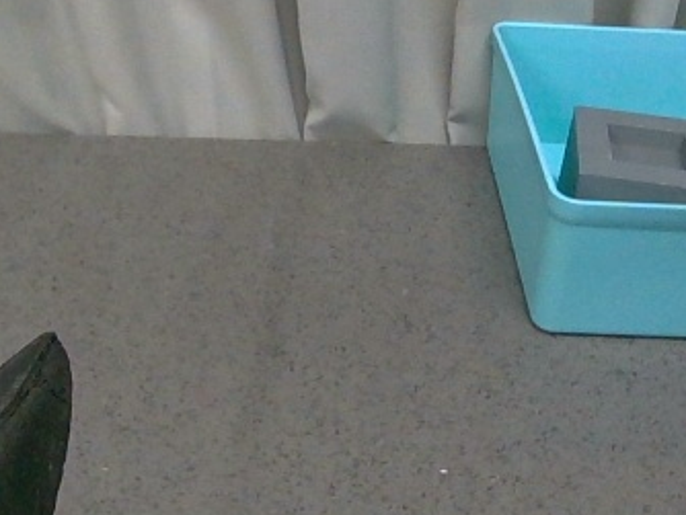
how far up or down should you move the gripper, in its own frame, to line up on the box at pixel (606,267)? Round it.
down 19cm
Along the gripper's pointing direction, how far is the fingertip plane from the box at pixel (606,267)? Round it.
around 29cm
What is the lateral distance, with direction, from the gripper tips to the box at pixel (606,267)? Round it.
right 15cm
